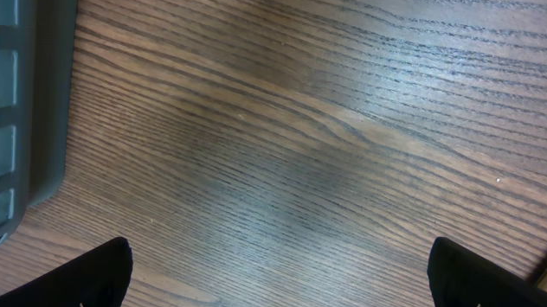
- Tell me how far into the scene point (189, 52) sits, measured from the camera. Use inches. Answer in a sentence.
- Point (189, 52) is at a depth of 6.4 inches.
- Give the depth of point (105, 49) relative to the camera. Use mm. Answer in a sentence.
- From the viewpoint of this photo, point (105, 49) is 169 millimetres away.
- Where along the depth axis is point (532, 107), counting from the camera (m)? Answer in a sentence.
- Measured from the camera, point (532, 107) is 0.142 metres away.
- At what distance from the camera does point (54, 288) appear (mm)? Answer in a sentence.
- The z-distance from the camera to point (54, 288) is 65 millimetres.
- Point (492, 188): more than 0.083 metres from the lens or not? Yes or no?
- yes
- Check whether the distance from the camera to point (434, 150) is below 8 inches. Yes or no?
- yes
